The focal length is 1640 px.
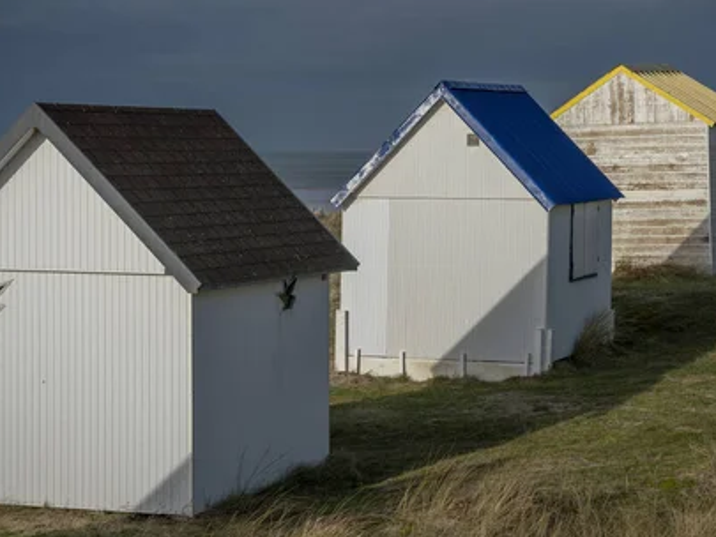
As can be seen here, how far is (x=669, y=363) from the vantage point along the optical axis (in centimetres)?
2499

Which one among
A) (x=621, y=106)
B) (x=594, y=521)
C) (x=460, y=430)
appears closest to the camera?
(x=594, y=521)

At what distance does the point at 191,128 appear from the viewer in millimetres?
17234

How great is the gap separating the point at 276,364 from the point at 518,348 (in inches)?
336

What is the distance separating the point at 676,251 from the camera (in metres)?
33.9

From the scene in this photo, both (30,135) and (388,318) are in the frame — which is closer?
(30,135)

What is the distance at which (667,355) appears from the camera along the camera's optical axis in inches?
1017

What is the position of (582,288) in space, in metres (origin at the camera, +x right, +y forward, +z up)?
(3.52, 25.64, -0.32)

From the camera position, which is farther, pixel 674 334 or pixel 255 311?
pixel 674 334

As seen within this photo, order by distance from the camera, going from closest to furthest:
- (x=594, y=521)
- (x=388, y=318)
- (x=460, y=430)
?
1. (x=594, y=521)
2. (x=460, y=430)
3. (x=388, y=318)

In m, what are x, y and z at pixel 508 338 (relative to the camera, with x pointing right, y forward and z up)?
(2.23, 24.28, -1.03)

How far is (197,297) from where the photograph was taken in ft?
48.5

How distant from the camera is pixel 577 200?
24.7 m

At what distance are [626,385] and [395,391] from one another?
3345mm

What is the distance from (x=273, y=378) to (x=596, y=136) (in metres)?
19.3

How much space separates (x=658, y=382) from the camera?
2279 cm

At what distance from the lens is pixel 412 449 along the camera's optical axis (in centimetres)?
1819

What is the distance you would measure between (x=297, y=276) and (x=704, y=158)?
18839mm

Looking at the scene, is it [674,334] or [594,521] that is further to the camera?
[674,334]

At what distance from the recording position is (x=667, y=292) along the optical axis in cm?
3093

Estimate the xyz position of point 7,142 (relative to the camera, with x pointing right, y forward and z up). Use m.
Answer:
(-3.24, 15.22, 1.17)

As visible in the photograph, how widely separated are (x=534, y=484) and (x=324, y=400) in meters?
3.60

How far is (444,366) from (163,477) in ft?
33.2
